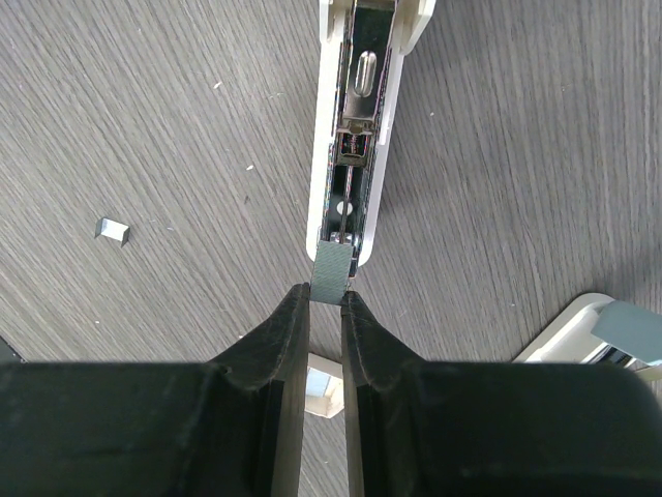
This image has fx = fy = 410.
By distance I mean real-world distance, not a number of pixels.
Straight-line distance, the spot at pixel (364, 128) to the spot at pixel (215, 225)? A rough figure will do. Tell me briefly.

About 88 mm apart.

What depth would a depth sensor at the camera report for the spot at pixel (378, 332)? A rough figure will do. Tell me briefly.

It's about 99 mm away.

Checking: how far is the spot at pixel (36, 87) from my camera right now? A rough figure will do. Tell me briefly.

Roughly 159 mm.

